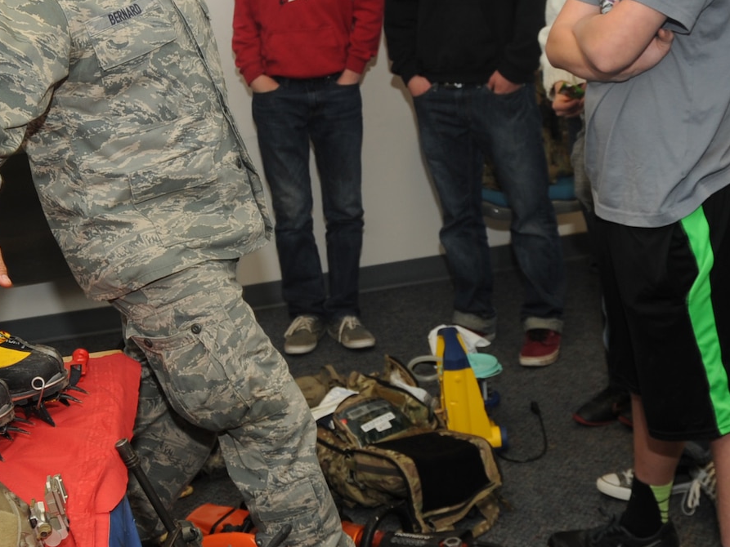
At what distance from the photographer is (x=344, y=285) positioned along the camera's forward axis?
4.09m

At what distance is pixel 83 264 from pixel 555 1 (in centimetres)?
202

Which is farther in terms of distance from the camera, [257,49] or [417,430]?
[257,49]

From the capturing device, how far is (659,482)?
2.37 metres

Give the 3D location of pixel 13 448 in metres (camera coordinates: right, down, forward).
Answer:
(-0.51, 0.25, 1.62)

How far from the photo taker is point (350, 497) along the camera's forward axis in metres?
2.71

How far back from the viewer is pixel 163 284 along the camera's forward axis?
192 centimetres

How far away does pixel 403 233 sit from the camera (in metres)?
4.56

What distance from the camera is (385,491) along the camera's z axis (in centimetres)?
265

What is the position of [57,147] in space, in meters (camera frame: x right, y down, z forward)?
(-0.53, -0.22, 1.90)

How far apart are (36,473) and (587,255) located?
11.2 feet

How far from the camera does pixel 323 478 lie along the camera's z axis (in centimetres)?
205

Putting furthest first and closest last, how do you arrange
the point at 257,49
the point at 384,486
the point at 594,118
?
the point at 257,49 > the point at 384,486 > the point at 594,118

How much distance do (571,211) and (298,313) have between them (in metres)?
1.08

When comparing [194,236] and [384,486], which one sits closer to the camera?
[194,236]

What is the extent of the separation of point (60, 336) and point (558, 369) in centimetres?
199

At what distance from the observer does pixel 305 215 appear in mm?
4041

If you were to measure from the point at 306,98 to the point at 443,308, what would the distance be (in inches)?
38.6

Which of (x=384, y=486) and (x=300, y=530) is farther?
(x=384, y=486)

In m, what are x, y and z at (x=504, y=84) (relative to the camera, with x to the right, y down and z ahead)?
(0.46, -0.63, 3.66)

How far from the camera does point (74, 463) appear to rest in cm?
157

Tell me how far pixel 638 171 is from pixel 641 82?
153 mm

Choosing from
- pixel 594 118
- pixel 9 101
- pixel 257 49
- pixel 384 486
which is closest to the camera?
pixel 9 101
